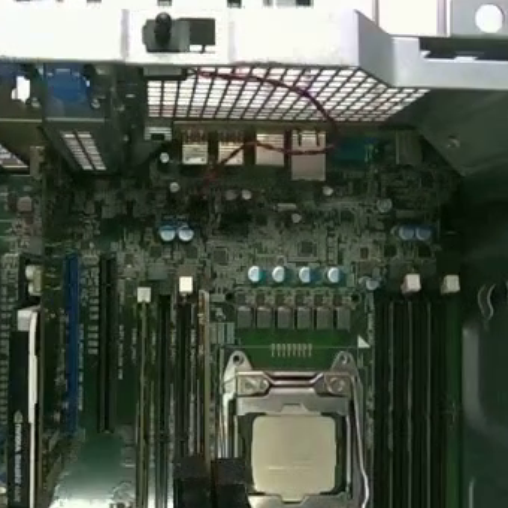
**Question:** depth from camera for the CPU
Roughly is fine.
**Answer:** ~30 cm

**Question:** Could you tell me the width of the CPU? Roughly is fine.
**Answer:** ~4 cm

